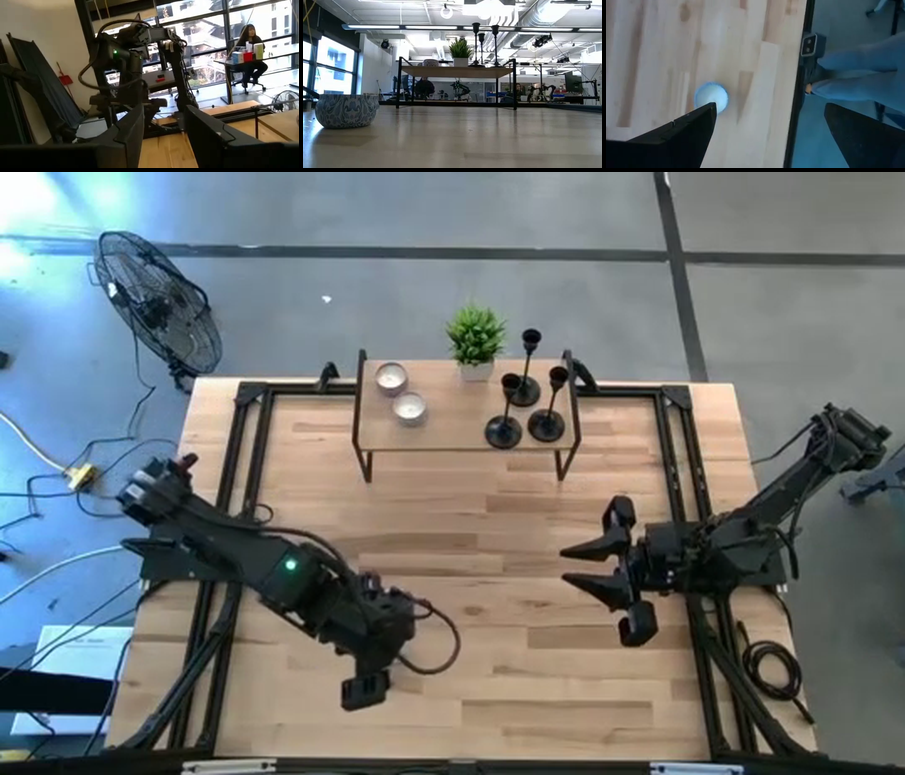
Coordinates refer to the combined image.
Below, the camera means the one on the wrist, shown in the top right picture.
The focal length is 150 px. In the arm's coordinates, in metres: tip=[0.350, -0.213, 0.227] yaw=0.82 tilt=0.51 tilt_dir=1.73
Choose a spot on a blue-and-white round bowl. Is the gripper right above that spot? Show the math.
Blue-and-white round bowl: at (711, 97)
Where the gripper would land: (727, 99)
Error right in the picture ≈ -0.034 m
Error up in the picture ≈ 0.006 m
Picture right, in the arm's axes = (cos(yaw), sin(yaw)) = (cos(0.82), sin(0.82)) = (0.682, 0.731)
Picture up, in the arm's axes = (-sin(yaw), cos(yaw)) = (-0.731, 0.682)
Move = error right × picture right + error up × picture up = -0.034 × (0.682, 0.731) + 0.006 × (-0.731, 0.682) = (-0.028, -0.021) m
Target = tip + move = (0.350, -0.213) + (-0.028, -0.021) = (0.322, -0.234) m
Length of the move = √((-0.028)² + (-0.021)²) = 0.035 m
Lined up (within 0.02 m)? 0.035 ≥ 0.02, so no
